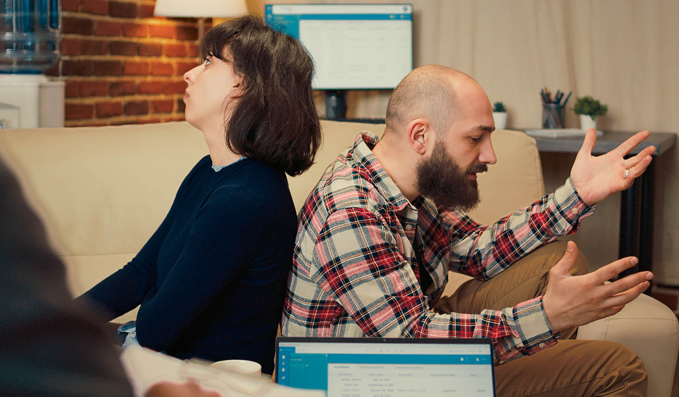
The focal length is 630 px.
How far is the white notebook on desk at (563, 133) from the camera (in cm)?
276.2
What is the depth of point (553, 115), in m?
3.06
